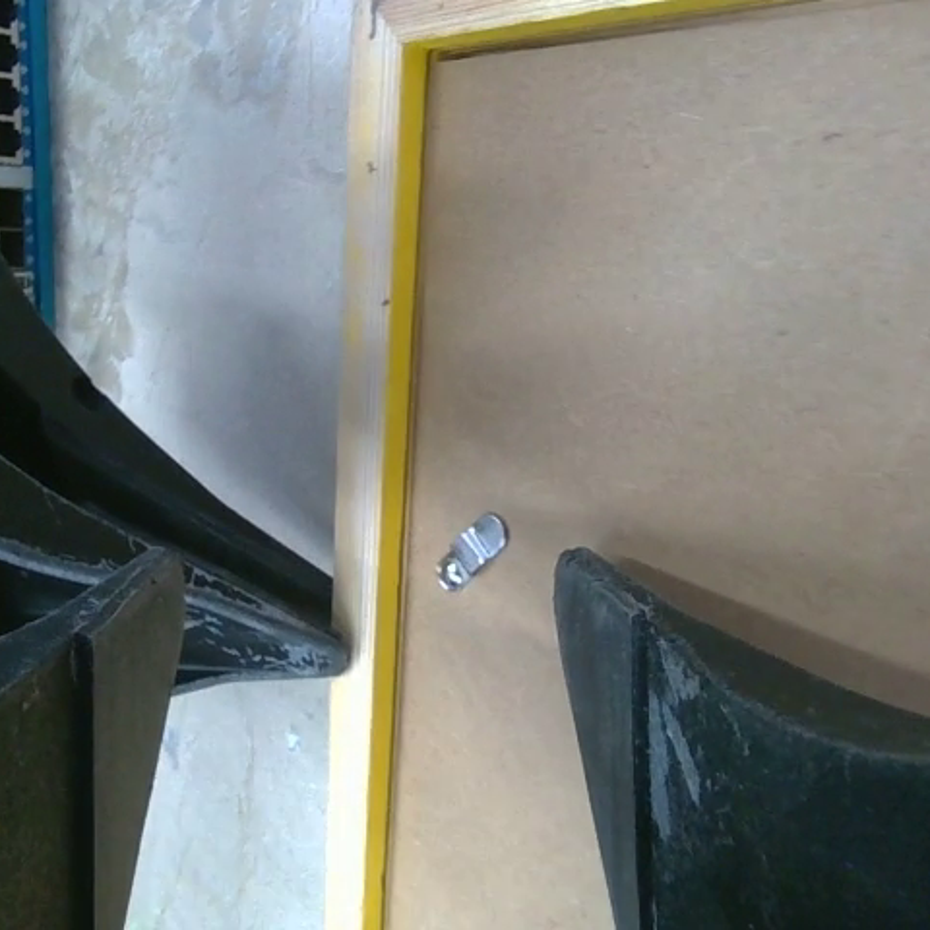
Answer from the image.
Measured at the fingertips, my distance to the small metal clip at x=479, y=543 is 3.7 centimetres.
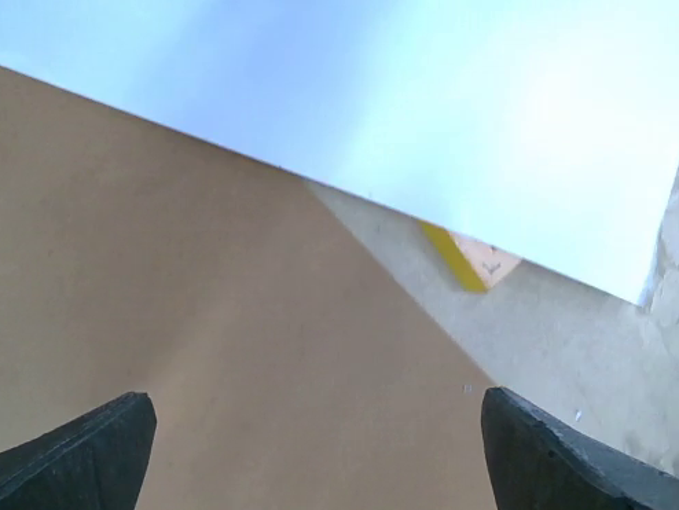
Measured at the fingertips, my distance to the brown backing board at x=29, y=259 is 14.5 centimetres.
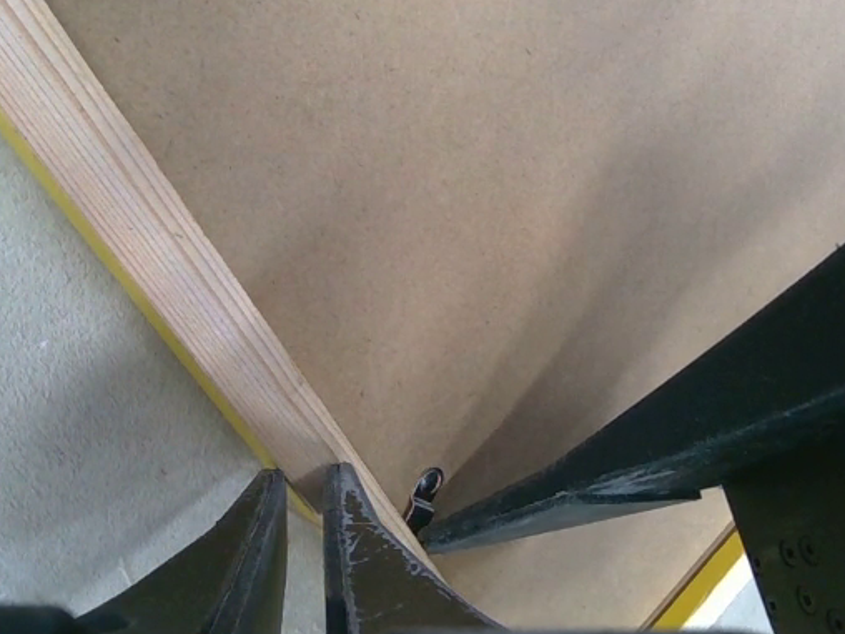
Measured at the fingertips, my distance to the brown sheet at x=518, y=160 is 8.9 centimetres.
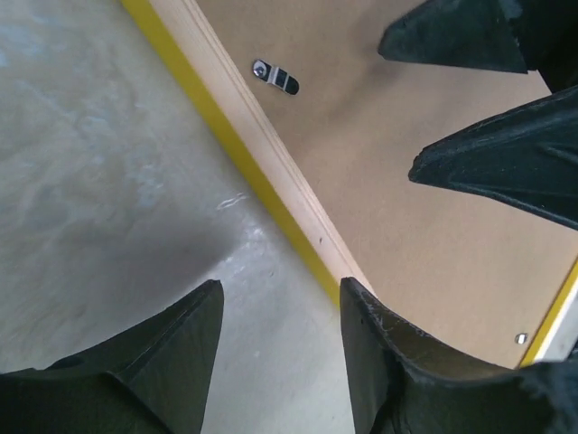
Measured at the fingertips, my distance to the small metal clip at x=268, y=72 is 9.0 centimetres.
